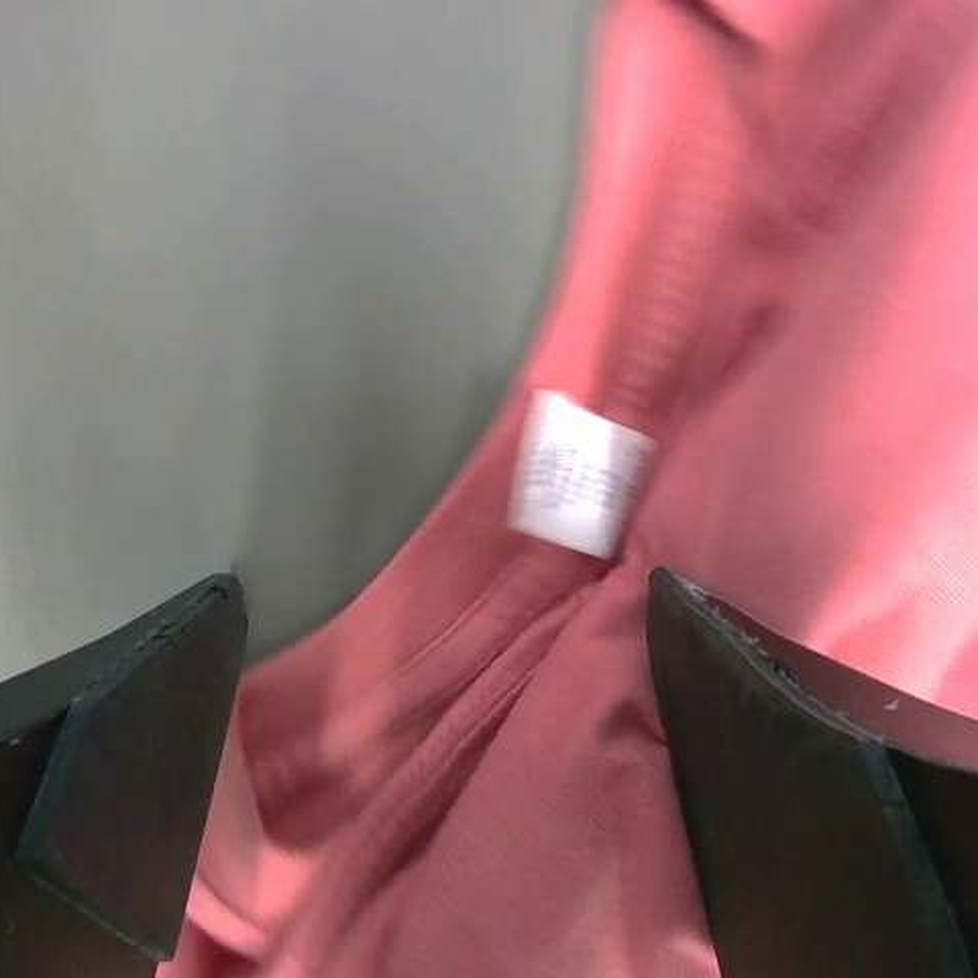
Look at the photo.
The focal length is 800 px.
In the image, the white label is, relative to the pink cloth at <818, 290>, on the left.
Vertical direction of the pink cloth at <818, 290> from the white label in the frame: up
